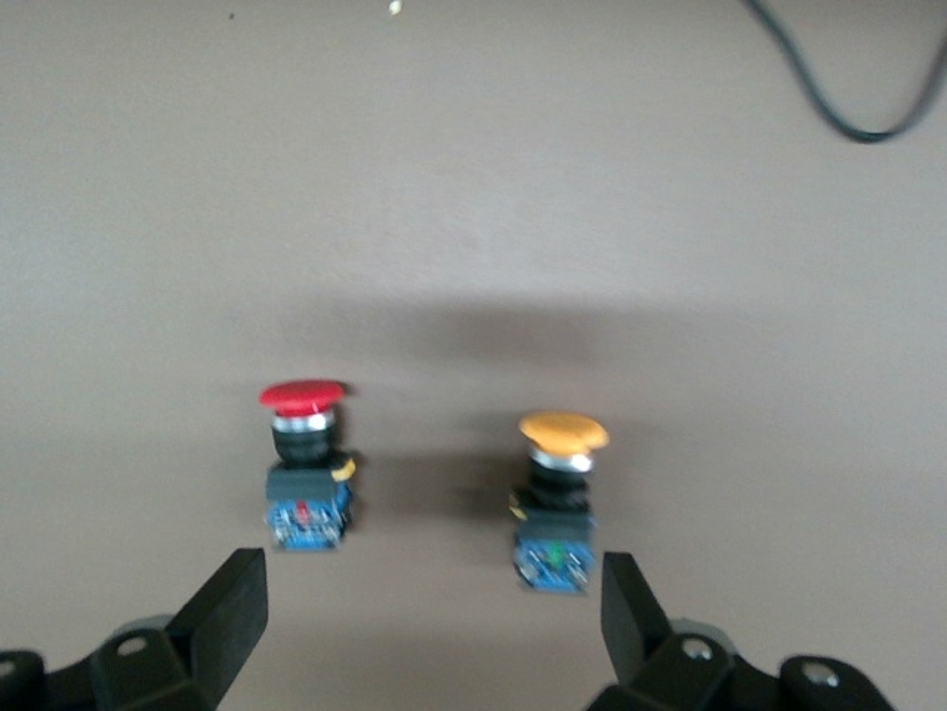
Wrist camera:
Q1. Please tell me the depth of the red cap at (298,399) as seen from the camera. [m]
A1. It's about 0.262 meters away.

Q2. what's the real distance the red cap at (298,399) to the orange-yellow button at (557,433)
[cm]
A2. It comes to 12.0 centimeters.

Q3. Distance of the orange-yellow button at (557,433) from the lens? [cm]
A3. I'd estimate 26.5 centimeters.

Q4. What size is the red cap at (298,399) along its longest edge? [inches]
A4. around 1.5 inches

